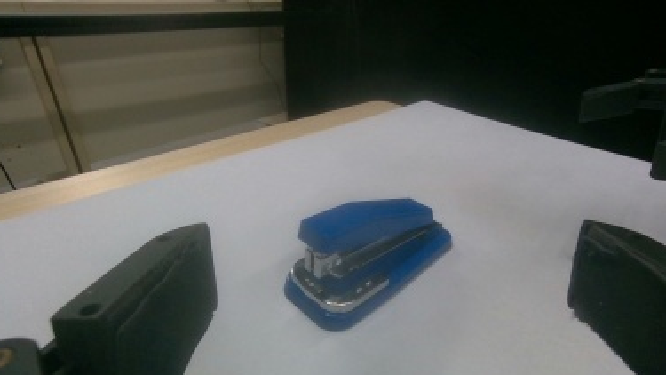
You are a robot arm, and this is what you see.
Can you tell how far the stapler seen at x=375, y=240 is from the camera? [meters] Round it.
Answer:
0.25
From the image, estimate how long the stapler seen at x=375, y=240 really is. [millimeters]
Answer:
111
